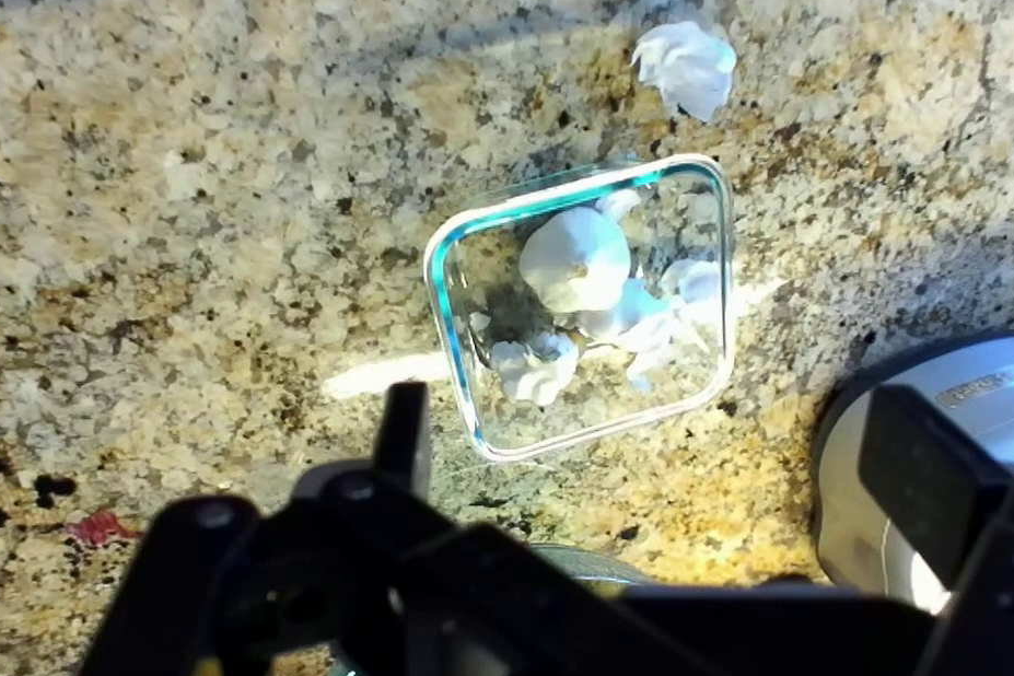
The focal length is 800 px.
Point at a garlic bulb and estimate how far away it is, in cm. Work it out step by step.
Pixel: (575, 255)
Endpoints: (537, 294), (623, 233)
Apparent span = √((623 − 537)² + (294 − 233)²) = 105 px
Actual span ≈ 5.8 cm
Distance from the camera = focal length × actual span / apparent span = 800 × 5.8 / 105 = 44.2 cm
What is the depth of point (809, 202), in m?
0.51
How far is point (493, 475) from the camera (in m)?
0.57
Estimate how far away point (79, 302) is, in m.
0.43
